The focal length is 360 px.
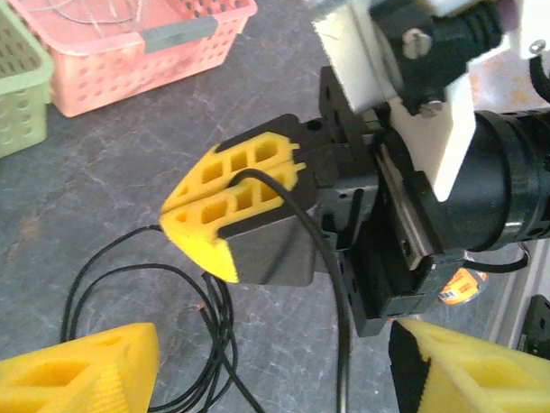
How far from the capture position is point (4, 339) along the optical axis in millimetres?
215

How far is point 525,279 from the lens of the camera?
0.48m

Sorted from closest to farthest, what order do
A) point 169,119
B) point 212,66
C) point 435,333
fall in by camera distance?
1. point 435,333
2. point 169,119
3. point 212,66

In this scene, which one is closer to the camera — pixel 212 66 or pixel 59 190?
pixel 59 190

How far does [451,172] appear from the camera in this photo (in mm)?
116

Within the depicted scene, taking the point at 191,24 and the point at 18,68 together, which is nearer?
the point at 18,68

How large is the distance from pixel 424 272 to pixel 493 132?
6.6cm

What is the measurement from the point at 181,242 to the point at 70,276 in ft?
0.51

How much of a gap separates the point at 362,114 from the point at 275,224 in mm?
57

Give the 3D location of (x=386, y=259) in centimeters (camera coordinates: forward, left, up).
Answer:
(12.7, -4.0, -1.9)

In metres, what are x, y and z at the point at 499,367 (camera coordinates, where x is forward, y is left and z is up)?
(0.070, -0.044, -0.032)

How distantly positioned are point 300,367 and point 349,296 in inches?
6.50

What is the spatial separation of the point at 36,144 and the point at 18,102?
0.193 ft

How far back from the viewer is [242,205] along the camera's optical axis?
135mm

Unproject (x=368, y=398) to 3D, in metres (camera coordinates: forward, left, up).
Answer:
(0.302, -0.080, -0.164)

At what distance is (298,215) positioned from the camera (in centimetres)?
11.6

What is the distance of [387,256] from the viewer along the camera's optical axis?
0.416 ft

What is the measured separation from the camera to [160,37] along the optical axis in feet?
0.91

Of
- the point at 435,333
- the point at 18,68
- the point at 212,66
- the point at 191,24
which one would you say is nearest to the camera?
the point at 435,333

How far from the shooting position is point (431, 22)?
0.08 meters

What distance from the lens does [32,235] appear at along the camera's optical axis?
0.815 ft

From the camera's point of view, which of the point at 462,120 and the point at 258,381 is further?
the point at 258,381

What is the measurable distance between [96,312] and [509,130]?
261 millimetres
